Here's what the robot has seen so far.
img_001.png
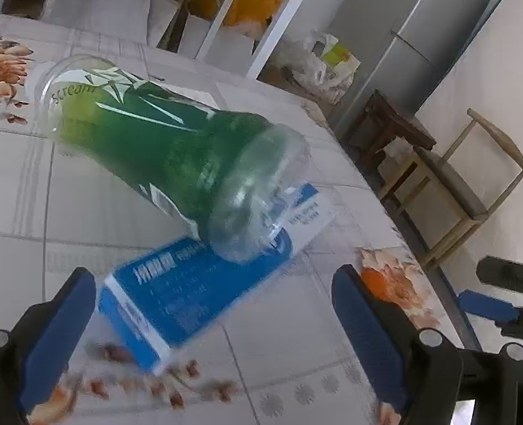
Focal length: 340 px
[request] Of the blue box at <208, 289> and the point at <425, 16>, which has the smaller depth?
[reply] The blue box at <208, 289> is closer to the camera.
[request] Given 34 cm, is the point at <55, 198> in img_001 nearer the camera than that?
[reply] Yep
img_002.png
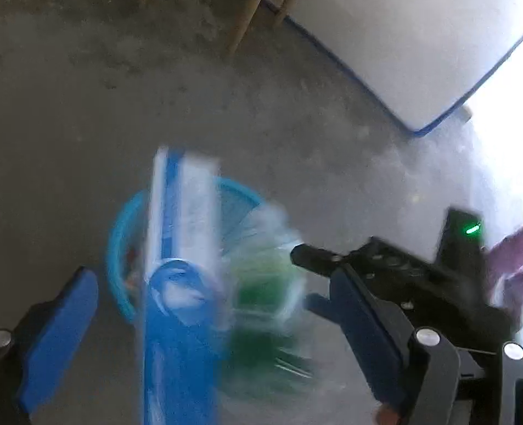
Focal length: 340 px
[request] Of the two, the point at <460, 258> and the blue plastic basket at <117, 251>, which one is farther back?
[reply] The more distant is the blue plastic basket at <117, 251>.
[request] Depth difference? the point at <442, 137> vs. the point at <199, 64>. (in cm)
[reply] 42.1 cm behind.
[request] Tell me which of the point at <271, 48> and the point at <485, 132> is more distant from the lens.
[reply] It's the point at <485, 132>.
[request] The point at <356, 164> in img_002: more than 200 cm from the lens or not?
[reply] Nope
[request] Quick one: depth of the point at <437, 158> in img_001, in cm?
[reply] The camera is 139.3 cm from the point at <437, 158> in img_001.
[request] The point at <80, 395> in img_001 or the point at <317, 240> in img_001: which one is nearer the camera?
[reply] That would be the point at <80, 395> in img_001.
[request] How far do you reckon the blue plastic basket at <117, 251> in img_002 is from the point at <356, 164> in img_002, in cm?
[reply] approx 74.2 cm
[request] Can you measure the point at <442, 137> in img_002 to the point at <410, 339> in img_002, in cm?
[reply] It's about 145.2 cm.
